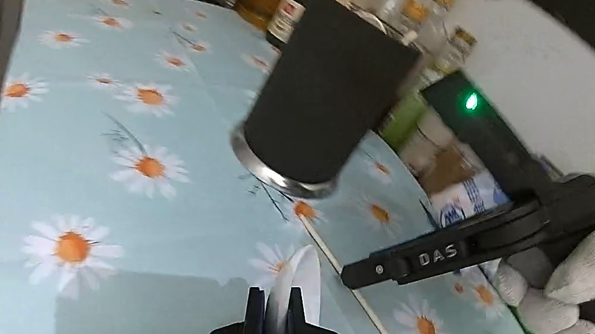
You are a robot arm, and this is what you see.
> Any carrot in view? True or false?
false
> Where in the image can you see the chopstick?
(370, 315)
